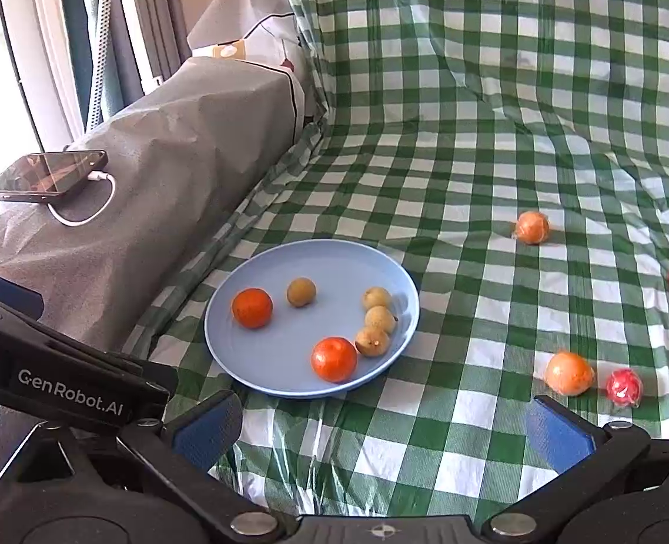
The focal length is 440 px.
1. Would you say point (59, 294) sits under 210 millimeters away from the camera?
No.
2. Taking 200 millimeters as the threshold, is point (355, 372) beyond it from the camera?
Yes.
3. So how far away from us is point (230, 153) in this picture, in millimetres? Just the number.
527
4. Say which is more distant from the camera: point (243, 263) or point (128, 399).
point (243, 263)
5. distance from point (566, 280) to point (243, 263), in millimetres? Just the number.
358
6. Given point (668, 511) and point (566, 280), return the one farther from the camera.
point (566, 280)
